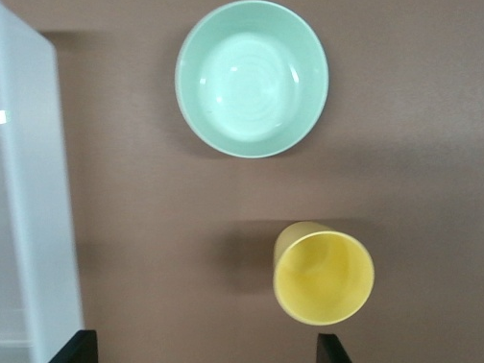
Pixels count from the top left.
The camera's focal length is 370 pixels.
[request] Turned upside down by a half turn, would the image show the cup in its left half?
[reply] yes
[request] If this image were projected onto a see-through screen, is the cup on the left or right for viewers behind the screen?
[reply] left
